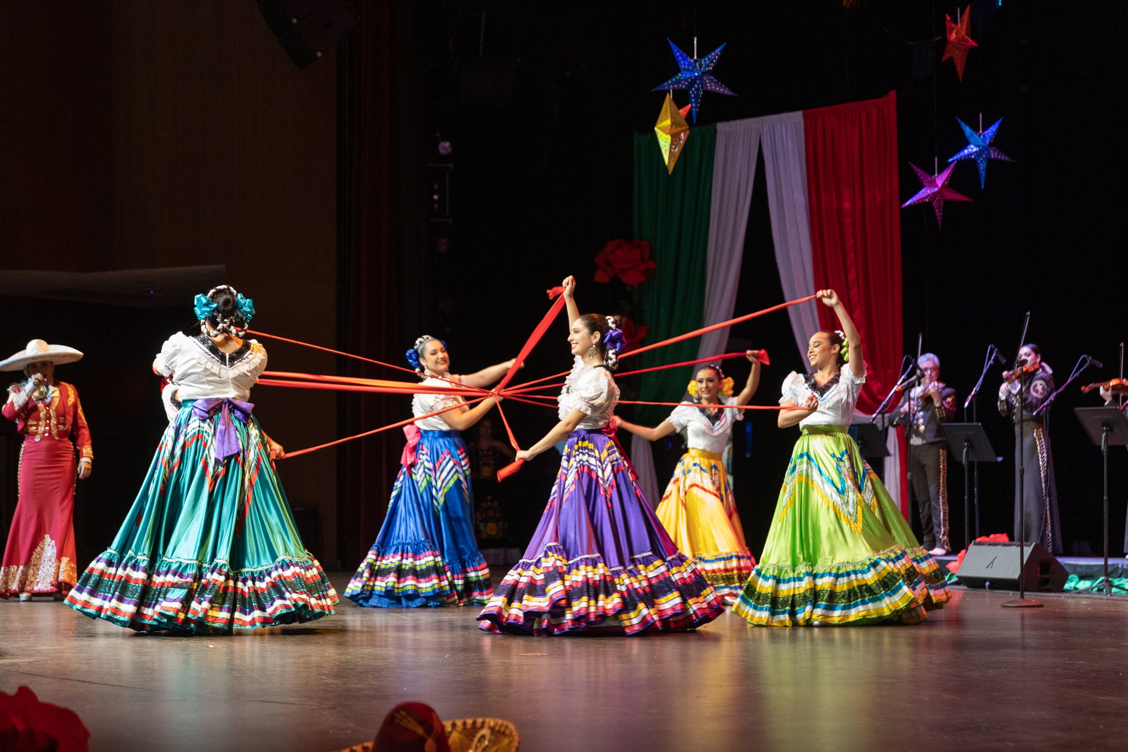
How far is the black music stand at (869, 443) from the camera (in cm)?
938.3
